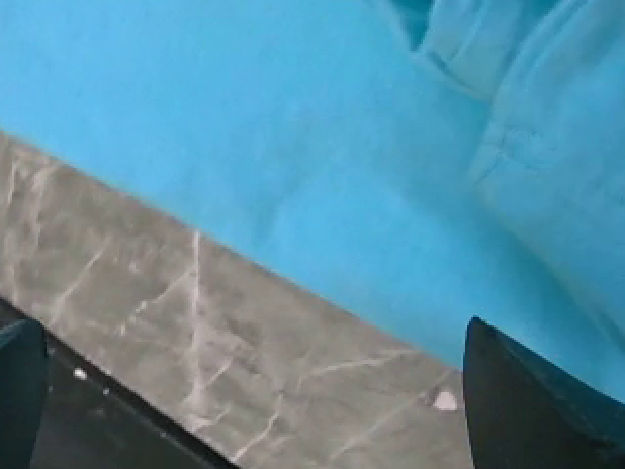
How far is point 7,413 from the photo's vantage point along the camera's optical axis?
4.93 inches

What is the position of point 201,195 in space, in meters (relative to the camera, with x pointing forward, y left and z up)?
(0.238, 0.034, 0.012)

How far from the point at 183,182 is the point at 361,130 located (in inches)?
2.48

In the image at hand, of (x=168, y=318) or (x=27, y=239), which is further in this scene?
(x=27, y=239)

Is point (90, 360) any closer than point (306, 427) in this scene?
No

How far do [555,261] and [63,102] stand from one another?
16.0 centimetres

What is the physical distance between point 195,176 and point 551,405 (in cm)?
15.6

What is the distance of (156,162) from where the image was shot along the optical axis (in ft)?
0.797

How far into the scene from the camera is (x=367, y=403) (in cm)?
23.8

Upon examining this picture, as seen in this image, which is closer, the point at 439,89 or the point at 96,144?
the point at 439,89

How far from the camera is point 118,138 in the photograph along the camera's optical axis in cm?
24.7

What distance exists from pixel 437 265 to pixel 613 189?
50mm

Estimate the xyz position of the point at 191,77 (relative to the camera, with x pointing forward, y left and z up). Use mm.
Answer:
(227, 35, 45)

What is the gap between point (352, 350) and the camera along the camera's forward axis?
0.767ft

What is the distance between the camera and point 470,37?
0.522 ft

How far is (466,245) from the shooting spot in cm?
19.8

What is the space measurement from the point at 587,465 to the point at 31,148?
232 mm

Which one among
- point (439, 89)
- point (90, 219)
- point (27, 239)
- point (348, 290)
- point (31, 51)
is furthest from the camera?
point (27, 239)

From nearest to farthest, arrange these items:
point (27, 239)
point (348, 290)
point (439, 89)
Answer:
point (439, 89), point (348, 290), point (27, 239)

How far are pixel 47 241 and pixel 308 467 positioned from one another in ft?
0.406

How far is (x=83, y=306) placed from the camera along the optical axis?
28.9 cm

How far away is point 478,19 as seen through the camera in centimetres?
15.7

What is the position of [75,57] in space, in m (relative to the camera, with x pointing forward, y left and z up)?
(0.242, 0.073, 0.055)
